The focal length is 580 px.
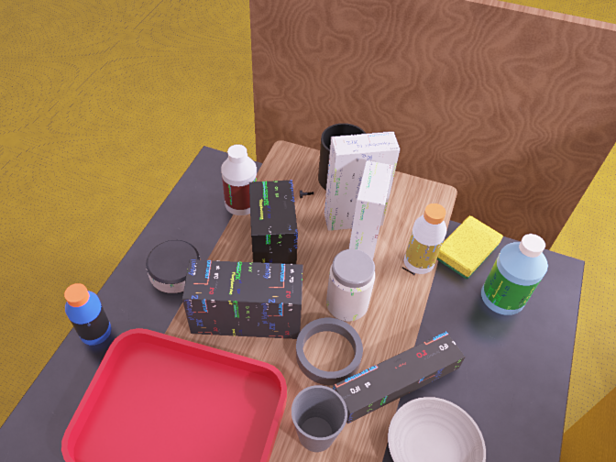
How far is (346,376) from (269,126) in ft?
2.403

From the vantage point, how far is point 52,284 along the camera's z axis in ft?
6.051

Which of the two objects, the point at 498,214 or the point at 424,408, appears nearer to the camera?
the point at 424,408

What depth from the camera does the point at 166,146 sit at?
2258 mm

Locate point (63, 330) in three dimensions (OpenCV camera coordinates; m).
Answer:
(-0.752, 0.306, 1.745)

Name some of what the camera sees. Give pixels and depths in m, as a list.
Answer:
- box [370, 206]: 0.801 m
- cup [318, 417]: 0.790 m
- bottle [237, 180]: 0.939 m

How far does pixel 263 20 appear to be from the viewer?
115.7cm

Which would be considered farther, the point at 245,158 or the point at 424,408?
the point at 245,158

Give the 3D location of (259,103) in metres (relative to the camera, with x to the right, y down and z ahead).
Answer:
(-0.111, -0.293, 1.327)

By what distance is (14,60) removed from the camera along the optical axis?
8.429 ft

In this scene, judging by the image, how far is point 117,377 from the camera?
0.812 meters

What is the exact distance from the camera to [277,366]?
83.8 cm

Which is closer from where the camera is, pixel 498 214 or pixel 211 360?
pixel 211 360

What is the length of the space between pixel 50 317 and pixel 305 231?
1.148 metres

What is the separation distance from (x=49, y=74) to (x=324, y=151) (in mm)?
2005

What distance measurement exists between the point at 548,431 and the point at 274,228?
0.467 m

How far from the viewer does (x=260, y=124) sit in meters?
1.376

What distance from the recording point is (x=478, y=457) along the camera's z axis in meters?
0.752
